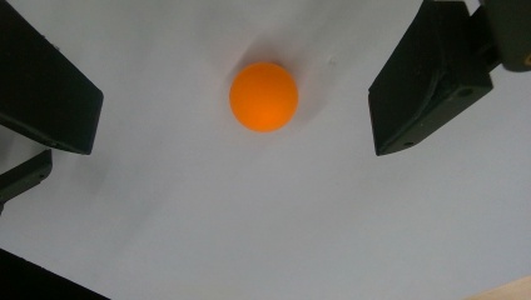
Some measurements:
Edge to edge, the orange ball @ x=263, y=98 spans 4 cm.
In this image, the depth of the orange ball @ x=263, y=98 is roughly 14 cm.
